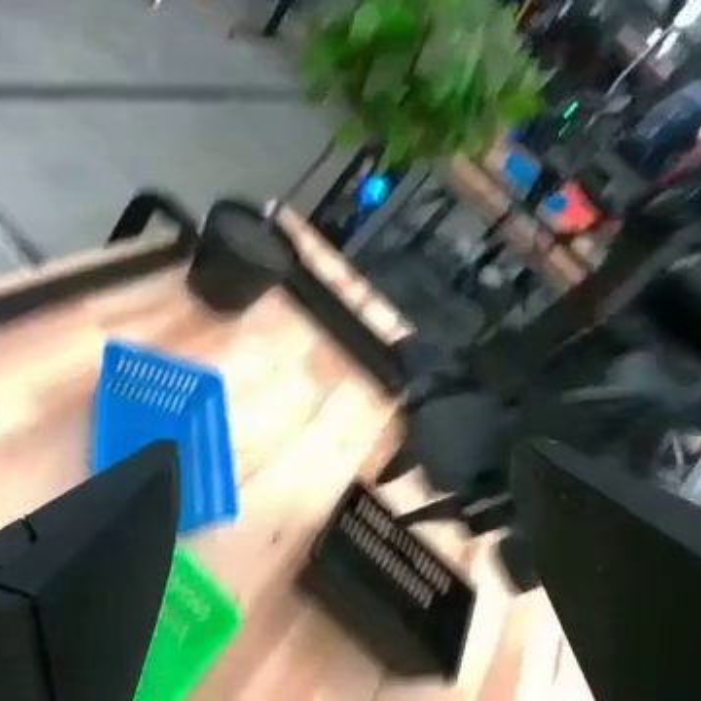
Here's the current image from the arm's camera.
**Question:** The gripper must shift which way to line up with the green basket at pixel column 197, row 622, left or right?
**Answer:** left

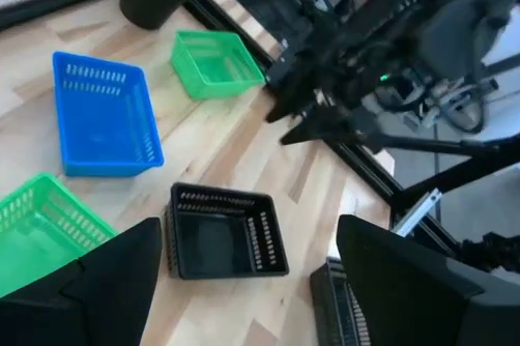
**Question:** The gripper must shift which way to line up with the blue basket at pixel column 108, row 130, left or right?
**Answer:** left

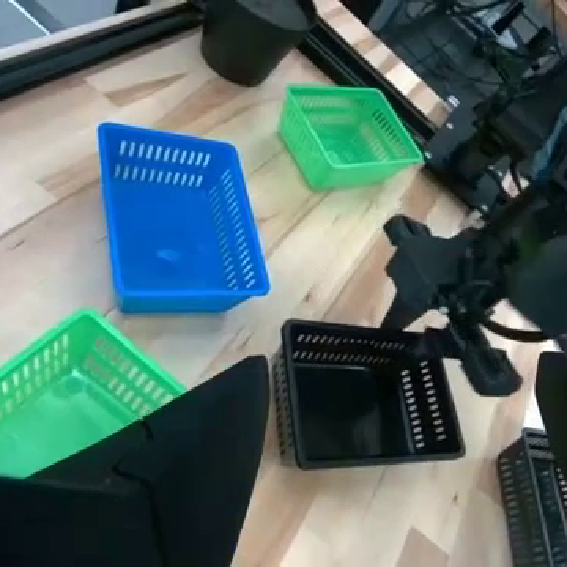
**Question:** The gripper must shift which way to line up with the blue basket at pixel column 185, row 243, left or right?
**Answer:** left

